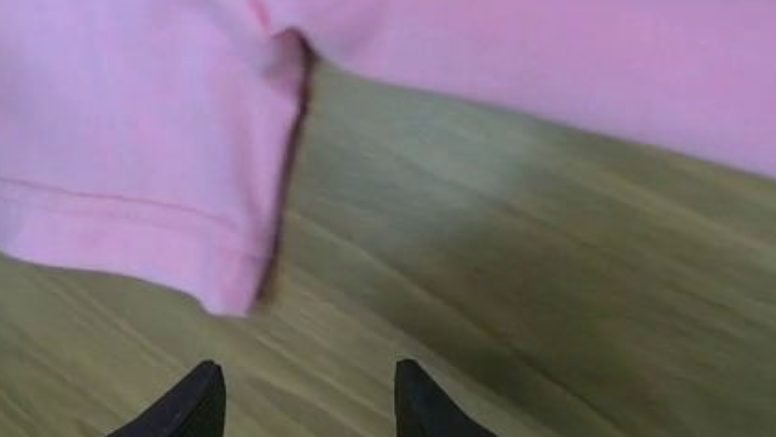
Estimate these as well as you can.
Is the pink cloth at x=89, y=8 to the gripper's left or to its right?
=> To line up with the pink cloth, the gripper must shift left.
how much further forward from the gripper tips to the pink cloth
=> The along-axis distance from the fingertips to the pink cloth works out to 0.090 m.
